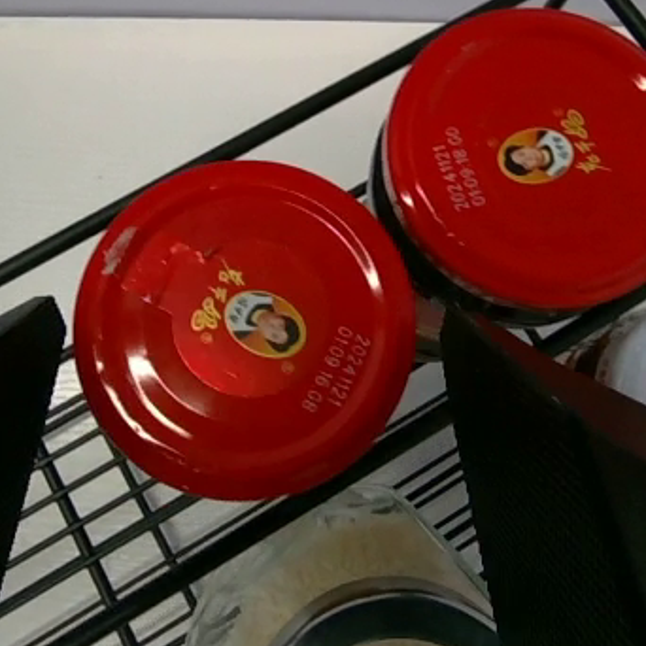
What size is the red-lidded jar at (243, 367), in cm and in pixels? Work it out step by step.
Actual span: about 6.4 cm
Edge pixels: (243, 161), (243, 499)
Apparent span = 499 - 161 = 338 px
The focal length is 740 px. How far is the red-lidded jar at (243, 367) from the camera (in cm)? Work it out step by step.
Distance from the camera = focal length * actual span / apparent span = 740 * 6.4 / 338 = 14.0 cm
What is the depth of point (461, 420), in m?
0.135
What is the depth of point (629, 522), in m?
0.070
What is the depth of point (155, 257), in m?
0.142
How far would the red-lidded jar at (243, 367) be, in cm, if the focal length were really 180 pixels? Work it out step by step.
Distance from the camera = focal length * actual span / apparent span = 180 * 6.4 / 338 = 3.4 cm
